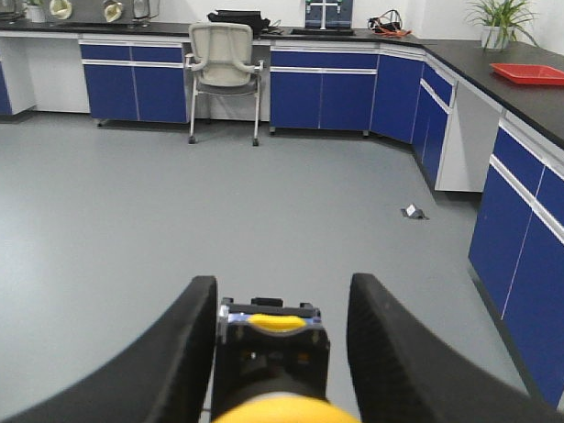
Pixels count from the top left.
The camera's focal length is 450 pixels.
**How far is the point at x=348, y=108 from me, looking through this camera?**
346.1 cm

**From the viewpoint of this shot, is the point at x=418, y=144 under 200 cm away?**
no

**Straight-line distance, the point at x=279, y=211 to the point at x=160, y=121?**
170.7 cm

